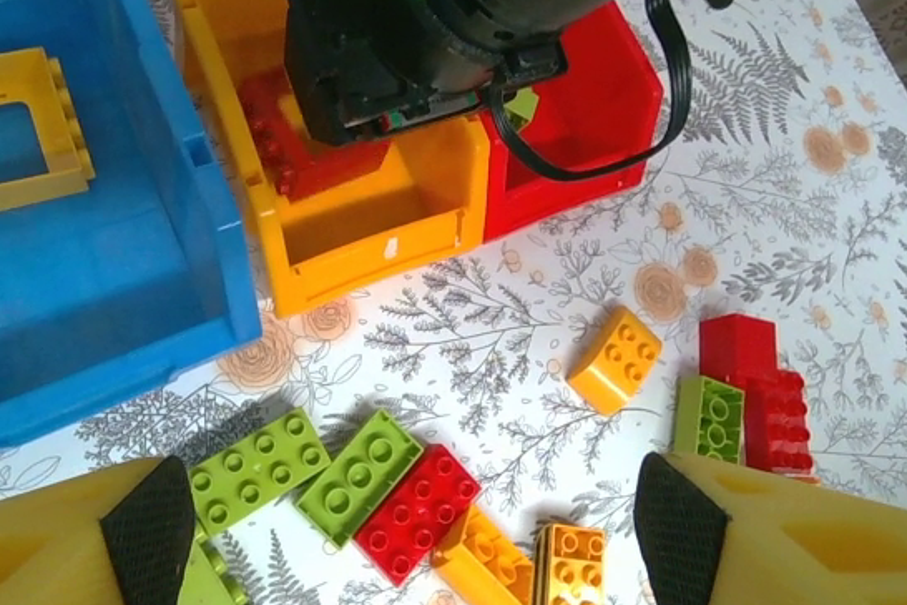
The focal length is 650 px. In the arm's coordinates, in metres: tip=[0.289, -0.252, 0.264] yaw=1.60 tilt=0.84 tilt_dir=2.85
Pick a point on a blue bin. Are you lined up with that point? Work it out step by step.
Blue bin: at (196, 148)
Going straight down, the gripper lands at: (252, 478)
Gap right in the image ≈ -0.037 m
Gap up in the image ≈ 0.118 m
Image right, in the arm's axes = (cos(yaw), sin(yaw)) = (cos(1.60), sin(1.60)) = (-0.029, 1.000)
Image up, in the arm's axes = (-sin(yaw), cos(yaw)) = (-1.000, -0.029)
Move = gap right * image right + gap up * image up = -0.037 * (-0.029, 1.000) + 0.118 * (-1.000, -0.029) = (-0.117, -0.040) m
Goal = tip + move = (0.289, -0.252) + (-0.117, -0.040) = (0.172, -0.292) m
Length of the move = sqrt((-0.117)^2 + (-0.040)^2) = 0.124 m
Lined up (within 0.02 m)? 0.124 >= 0.02, so no
